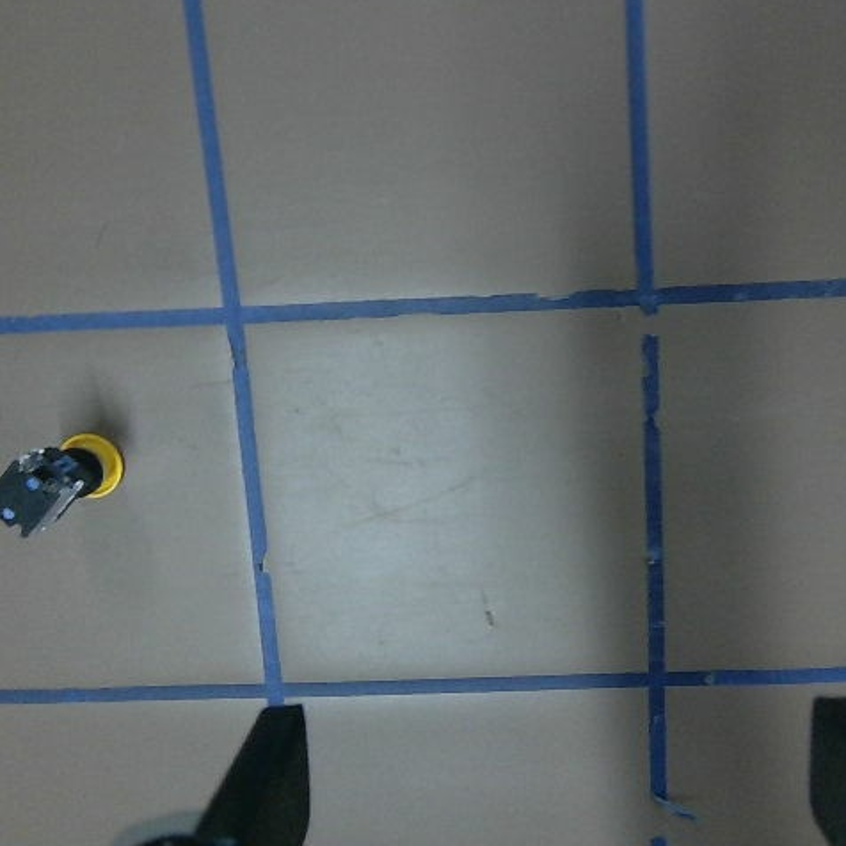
Operator: Would moving the gripper 0.2 meters in its pointing direction leave it still before the button at (45, 484)? Yes or no?
Robot: Yes.
Operator: Would a move to the left bring the gripper in line with the button at (45, 484)? Yes or no?
Robot: Yes.
